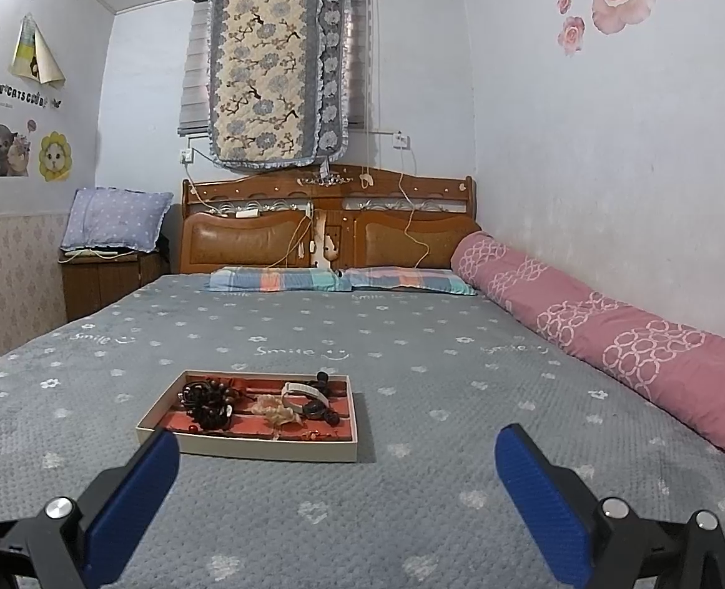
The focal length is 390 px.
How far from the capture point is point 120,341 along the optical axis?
91.3 cm

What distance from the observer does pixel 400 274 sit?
6.225 feet

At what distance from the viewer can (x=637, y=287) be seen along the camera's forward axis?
3.171 feet

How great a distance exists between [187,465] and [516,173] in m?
1.861

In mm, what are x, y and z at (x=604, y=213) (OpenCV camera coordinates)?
(839, -288, 1120)

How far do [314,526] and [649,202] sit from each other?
1181 millimetres

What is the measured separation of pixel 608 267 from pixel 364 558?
1199 mm

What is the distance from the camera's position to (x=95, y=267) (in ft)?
5.893

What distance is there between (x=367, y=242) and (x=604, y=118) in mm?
1429

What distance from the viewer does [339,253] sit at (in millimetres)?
2161

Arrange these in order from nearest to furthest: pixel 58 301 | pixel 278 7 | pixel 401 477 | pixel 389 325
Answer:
pixel 401 477 < pixel 389 325 < pixel 58 301 < pixel 278 7

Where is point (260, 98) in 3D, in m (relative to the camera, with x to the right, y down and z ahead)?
(-0.593, -1.188, 2.046)

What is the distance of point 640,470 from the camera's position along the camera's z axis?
420 millimetres

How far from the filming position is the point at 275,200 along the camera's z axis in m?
2.207

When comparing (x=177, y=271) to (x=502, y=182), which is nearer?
(x=502, y=182)

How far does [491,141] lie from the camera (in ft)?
6.649

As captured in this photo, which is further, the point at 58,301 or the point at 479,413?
the point at 58,301

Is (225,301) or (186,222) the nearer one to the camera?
(225,301)

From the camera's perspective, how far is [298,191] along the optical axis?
86.92 inches

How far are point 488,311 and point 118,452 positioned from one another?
1.342 meters

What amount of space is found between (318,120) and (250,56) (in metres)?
0.638

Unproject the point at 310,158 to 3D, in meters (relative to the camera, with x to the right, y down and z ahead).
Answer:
(-0.285, -0.778, 2.088)

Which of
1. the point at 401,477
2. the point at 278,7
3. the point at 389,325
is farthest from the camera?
the point at 278,7
